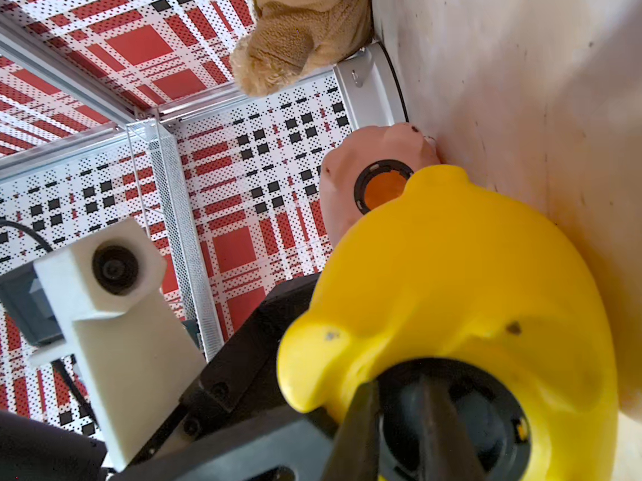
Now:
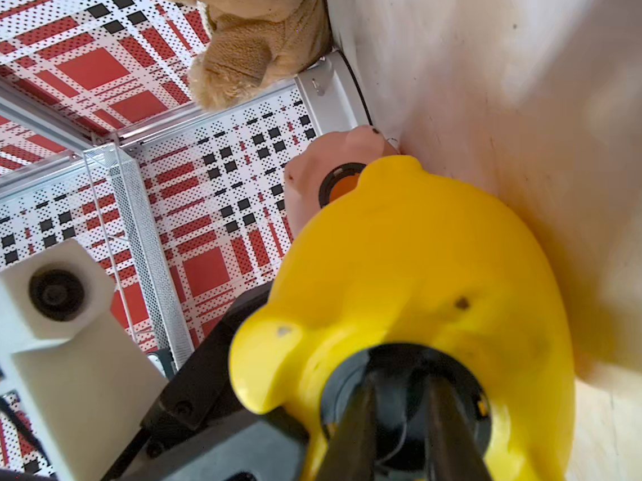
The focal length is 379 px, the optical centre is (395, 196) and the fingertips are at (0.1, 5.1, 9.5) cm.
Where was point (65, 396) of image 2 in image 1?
[116, 365]
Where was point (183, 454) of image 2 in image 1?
[227, 440]
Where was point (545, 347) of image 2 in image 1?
[597, 381]
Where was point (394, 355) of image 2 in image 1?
[436, 369]
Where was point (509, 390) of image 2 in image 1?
[553, 419]
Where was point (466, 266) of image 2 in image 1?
[518, 291]
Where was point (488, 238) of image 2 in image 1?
[540, 262]
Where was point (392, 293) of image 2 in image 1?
[439, 309]
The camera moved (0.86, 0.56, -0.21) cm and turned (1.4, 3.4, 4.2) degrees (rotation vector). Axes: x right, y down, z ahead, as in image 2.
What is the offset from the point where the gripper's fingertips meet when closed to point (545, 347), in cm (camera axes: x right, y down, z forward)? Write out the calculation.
In image 1: (597, 381)
Lens distortion: small
Corrected for the turn = (597, 381) rotated by (-1.4, -3.4, -4.2) degrees = (584, 373)
Shift in x = 584 - 545 = 39 px
Pixels from centre = 584 - 395 = 189 px
Depth = (focal length * move right - pixels from centre * move ahead) / shift = (379 * 0.86 - 189 * (-0.21)) / 39 = (325.94 - (-39.69)) / 39 = 365.63 / 39 = 9.4 cm
Right of the camera ~ 3.7 cm
Down from the camera ~ 3.5 cm
From the fingertips = (right, down, depth) - fingertips = (3.7, 3.5, 9.4) - (0.1, 5.1, 9.5) = (3.6, -1.6, -0.1) cm
If I closed now, would that point be between the fingertips? maybe
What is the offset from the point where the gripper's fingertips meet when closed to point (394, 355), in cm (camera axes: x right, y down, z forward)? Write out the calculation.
In image 1: (436, 369)
Lens distortion: small
Corrected for the turn = (436, 369) rotated by (-1.4, -3.4, -4.2) degrees = (427, 377)
Shift in x = 427 - 394 = 33 px
Pixels from centre = 427 - 395 = 32 px
Depth = (focal length * move right - pixels from centre * move ahead) / shift = (379 * 0.86 - 32 * (-0.21)) / 33 = (325.94 - (-6.72)) / 33 = 332.66 / 33 = 10.1 cm
Right of the camera ~ 0.0 cm
Down from the camera ~ 4.0 cm
From the fingertips = (right, down, depth) - fingertips = (0.0, 4.0, 10.1) - (0.1, 5.1, 9.5) = (-0.1, -1.1, 0.6) cm
If I closed now, would that point be between the fingertips? maybe
